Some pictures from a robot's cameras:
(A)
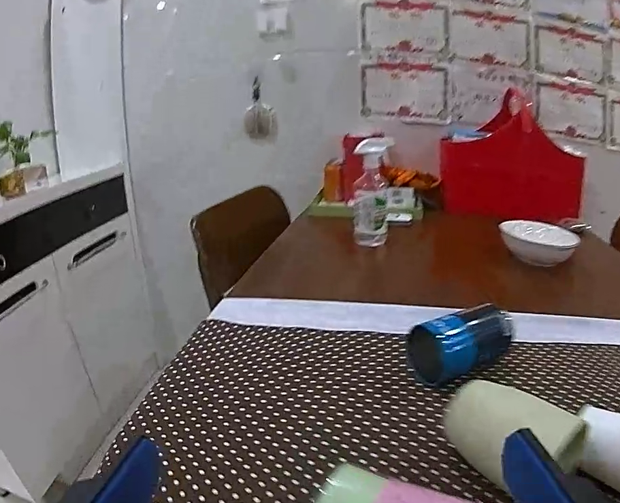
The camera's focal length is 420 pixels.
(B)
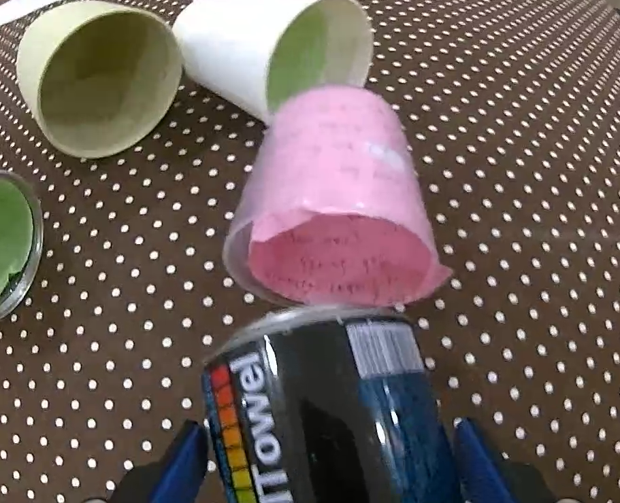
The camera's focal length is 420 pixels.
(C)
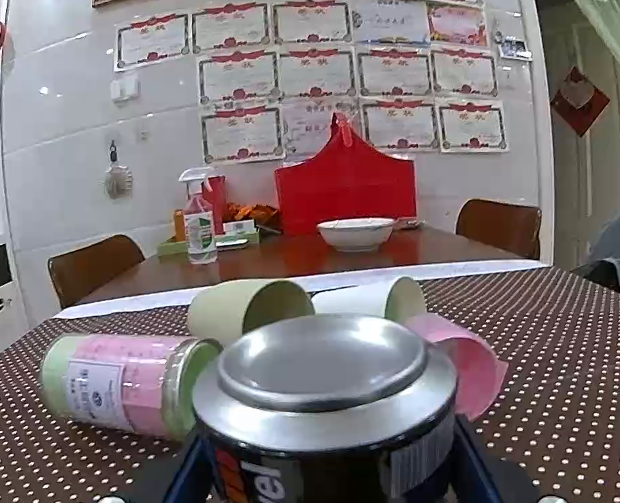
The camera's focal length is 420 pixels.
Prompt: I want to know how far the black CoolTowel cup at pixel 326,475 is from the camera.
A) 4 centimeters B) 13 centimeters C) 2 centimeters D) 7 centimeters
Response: D

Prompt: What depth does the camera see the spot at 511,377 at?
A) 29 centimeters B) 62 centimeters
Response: A

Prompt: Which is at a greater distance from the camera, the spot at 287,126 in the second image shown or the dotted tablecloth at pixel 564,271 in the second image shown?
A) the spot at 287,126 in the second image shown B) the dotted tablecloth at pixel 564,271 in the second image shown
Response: B

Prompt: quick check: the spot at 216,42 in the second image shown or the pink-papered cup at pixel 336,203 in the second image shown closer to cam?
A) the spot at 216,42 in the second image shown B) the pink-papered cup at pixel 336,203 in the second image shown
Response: B

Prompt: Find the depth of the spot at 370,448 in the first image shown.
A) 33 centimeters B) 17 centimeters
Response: A

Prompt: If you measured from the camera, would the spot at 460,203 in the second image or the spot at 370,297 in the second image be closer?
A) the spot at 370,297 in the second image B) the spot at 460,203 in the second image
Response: A

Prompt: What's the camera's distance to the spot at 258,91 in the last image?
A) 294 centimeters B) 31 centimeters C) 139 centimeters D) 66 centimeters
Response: C

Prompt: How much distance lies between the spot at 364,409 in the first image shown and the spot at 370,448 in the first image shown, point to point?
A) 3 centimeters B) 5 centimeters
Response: B

